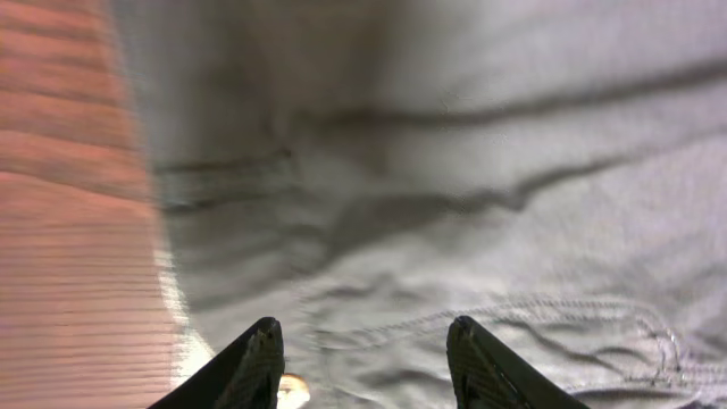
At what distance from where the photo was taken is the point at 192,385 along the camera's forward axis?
61 mm

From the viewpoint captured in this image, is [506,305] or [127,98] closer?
[127,98]

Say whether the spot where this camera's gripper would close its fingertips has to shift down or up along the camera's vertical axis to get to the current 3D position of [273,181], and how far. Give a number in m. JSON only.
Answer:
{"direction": "up", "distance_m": 0.043}

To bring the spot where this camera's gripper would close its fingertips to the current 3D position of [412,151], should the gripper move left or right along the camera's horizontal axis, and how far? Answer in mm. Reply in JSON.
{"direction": "right", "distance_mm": 20}

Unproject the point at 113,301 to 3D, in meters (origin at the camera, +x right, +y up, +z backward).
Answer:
(-0.094, -0.036, -0.135)

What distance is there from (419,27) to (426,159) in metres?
0.052

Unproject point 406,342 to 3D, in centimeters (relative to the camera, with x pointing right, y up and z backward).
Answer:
(1.7, -6.1, -16.2)

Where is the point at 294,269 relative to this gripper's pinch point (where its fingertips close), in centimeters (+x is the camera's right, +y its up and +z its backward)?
(-2.8, 0.8, -5.2)

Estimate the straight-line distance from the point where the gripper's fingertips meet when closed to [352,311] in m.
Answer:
0.061

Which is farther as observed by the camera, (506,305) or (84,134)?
(506,305)

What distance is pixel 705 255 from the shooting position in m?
0.194

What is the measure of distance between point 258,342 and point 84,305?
9.7 cm

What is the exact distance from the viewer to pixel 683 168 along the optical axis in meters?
0.182

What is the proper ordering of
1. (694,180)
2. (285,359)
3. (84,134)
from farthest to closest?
(694,180) → (285,359) → (84,134)

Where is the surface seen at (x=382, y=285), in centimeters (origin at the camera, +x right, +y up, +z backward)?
(0.7, -3.4, -15.6)

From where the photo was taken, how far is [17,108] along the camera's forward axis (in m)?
0.121

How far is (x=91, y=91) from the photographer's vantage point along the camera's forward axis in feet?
0.408

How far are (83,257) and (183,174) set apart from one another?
4.6 centimetres

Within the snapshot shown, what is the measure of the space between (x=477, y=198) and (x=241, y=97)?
0.104 meters

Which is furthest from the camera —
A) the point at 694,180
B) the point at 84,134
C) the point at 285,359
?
the point at 694,180

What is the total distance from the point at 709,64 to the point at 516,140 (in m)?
0.110

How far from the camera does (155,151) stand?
13.1cm

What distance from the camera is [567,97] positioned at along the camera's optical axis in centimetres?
16.3

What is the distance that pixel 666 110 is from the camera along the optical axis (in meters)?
0.175

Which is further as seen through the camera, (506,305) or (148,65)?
(506,305)

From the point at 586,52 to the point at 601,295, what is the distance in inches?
4.57

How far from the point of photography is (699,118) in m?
0.180
